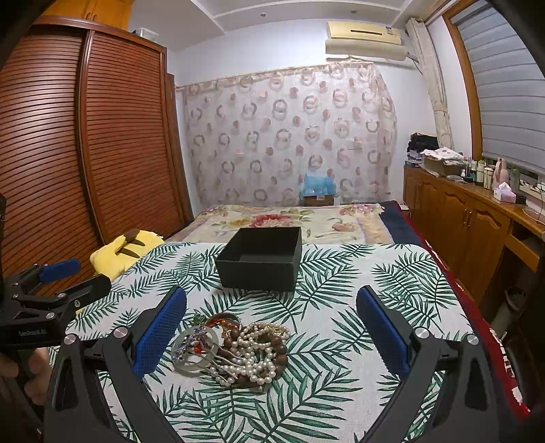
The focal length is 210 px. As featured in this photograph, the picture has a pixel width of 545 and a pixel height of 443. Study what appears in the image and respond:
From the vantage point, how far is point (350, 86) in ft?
5.41

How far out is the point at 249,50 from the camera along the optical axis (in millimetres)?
1665

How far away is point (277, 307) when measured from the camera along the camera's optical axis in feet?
0.96

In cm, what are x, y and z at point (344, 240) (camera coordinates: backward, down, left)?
(-102.6, 5.2, -37.4)

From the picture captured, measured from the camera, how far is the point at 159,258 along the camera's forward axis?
18.54 inches

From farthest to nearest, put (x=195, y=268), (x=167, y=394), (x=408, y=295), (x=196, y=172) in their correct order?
(x=196, y=172)
(x=195, y=268)
(x=408, y=295)
(x=167, y=394)

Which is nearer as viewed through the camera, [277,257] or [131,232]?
[277,257]

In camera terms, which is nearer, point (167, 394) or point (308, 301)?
point (167, 394)

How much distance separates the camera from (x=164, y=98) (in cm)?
111.6

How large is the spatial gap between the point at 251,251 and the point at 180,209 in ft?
3.97

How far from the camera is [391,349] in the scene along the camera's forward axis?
6.6 centimetres

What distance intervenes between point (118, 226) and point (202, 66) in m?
2.10

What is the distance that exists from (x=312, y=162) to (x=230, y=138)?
919 millimetres

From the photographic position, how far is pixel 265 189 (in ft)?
7.41

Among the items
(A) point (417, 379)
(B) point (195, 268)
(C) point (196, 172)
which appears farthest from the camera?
(C) point (196, 172)

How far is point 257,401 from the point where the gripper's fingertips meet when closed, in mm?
145

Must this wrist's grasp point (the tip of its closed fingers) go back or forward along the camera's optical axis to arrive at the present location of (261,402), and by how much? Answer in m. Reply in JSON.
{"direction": "forward", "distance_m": 0.032}

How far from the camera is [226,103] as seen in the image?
6.357 ft

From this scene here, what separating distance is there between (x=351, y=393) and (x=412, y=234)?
1.06m

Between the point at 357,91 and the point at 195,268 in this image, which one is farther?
the point at 357,91

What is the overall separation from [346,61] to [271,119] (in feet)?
3.45

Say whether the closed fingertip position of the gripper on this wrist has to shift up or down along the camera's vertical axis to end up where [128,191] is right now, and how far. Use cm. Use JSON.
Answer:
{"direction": "up", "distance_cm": 24.5}

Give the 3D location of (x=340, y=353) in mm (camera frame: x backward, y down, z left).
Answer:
(-206, 144, -81)

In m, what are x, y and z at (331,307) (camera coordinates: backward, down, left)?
(-0.276, 0.111, -0.085)

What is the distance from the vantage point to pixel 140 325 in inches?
2.78

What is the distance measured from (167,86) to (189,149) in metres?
1.11

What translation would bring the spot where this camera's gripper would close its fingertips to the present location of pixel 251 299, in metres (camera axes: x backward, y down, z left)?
(-0.188, 0.072, 0.032)
